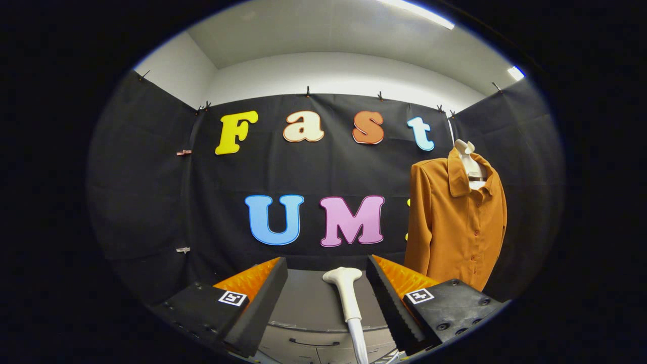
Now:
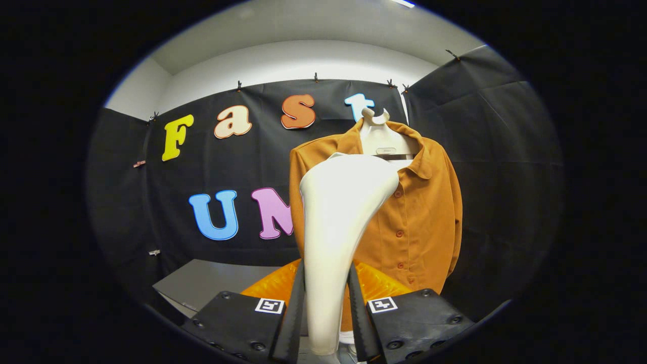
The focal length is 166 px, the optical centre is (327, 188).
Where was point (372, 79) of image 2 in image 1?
[425, 103]
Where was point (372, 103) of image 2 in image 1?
[428, 127]
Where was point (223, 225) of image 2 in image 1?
[282, 230]
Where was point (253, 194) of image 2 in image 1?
[322, 201]
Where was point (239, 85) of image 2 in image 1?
[308, 90]
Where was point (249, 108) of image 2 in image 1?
[320, 116]
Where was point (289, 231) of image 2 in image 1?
[350, 240]
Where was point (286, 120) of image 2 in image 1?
[358, 134]
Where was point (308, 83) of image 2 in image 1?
[374, 100]
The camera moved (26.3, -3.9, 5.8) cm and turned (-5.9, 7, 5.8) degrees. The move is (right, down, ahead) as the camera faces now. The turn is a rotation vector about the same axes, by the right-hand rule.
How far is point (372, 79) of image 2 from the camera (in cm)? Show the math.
Same point in image 1: (425, 103)
Lens distortion: too large to triangulate
Depth ≈ 97.4 cm
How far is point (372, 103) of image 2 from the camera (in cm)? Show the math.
Same point in image 1: (428, 127)
Lens distortion: too large to triangulate
Depth ≈ 93.9 cm
